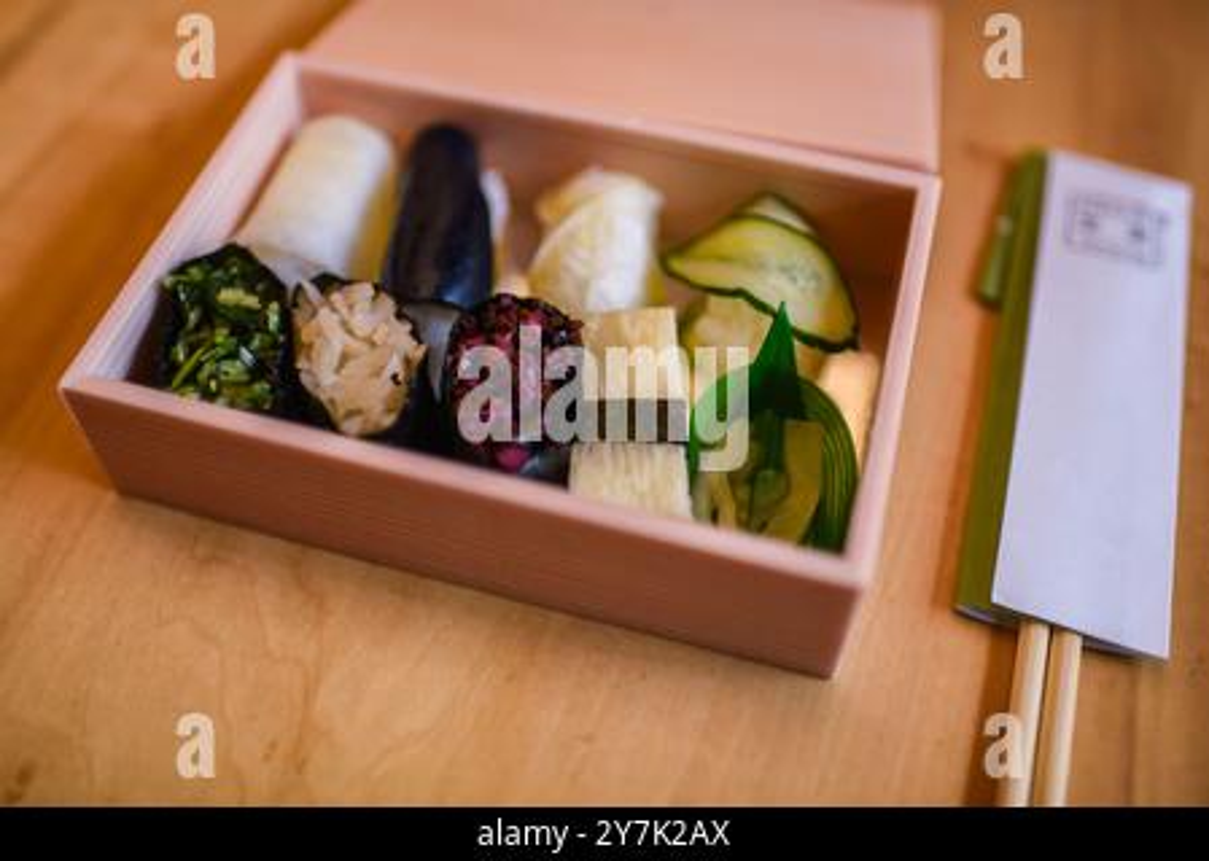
the cucumber slice sushi at pixel (771, 275) depth estimate	45 centimeters
the chopsticks at pixel (1043, 714) depth (from camera)	41 centimeters
deeper of the pickled vegetable sushi at pixel (515, 388) and the eggplant nigiri at pixel (442, 224)	The eggplant nigiri
farther from camera (the spot at pixel (1159, 197) vs the white nigiri rice at pixel (354, 353))	The spot at pixel (1159, 197)
range to the sushi piece at pixel (636, 386)	41 centimeters
the spot at pixel (302, 310) camera distance	42 centimeters
